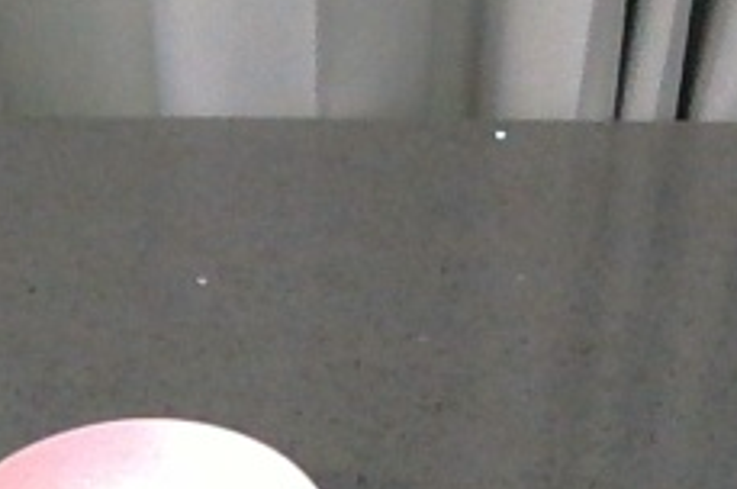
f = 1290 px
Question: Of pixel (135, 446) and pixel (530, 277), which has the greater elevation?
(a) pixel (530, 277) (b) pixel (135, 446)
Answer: (b)

